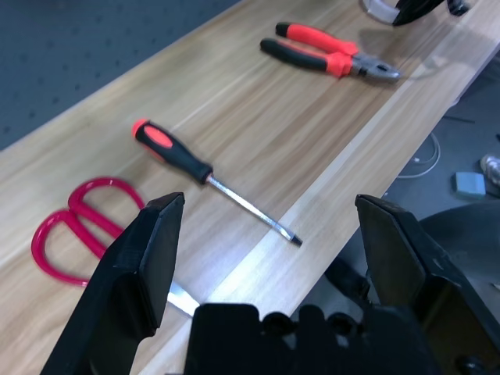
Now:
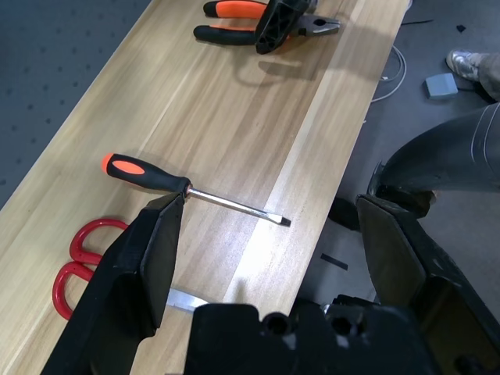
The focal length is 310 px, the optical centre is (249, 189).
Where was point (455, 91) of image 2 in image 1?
[483, 193]
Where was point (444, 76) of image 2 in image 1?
[475, 175]
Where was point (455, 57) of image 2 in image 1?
[489, 161]
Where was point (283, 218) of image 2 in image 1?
[296, 237]
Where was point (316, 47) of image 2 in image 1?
[372, 90]
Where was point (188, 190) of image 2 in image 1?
[208, 178]
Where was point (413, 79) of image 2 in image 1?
[444, 169]
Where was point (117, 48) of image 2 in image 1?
[185, 36]
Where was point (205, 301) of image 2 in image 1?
[187, 295]
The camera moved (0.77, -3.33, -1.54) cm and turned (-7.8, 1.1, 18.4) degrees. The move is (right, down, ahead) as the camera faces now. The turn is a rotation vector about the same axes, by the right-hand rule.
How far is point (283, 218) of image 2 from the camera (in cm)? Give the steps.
Same point in image 1: (296, 237)
Lens distortion: small
Without the rotation = (296, 237) rotated by (7.8, -1.1, -18.4) degrees = (296, 179)
Disparity in y = 179 - 218 = -39 px
Pixels from centre = 179 - 189 = -10 px
Depth = (focal length * move down - pixels from centre * move ahead) / disparity = (310 * (-3.33) - (-10) * (-1.54)) / (-39) = (-1032.3 - 15.4) / (-39) = -1047.7 / (-39) = 26.9 cm
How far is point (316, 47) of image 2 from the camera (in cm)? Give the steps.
Same point in image 1: (372, 90)
Lens distortion: small
Without the rotation = (372, 90) rotated by (7.8, -1.1, -18.4) degrees = (326, 7)
Disparity in y = 7 - 47 = -40 px
Pixels from centre = 7 - 189 = -182 px
Depth = (focal length * move down - pixels from centre * move ahead) / disparity = (310 * (-3.33) - (-182) * (-1.54)) / (-40) = (-1032.3 - 280.28) / (-40) = -1312.58 / (-40) = 32.8 cm
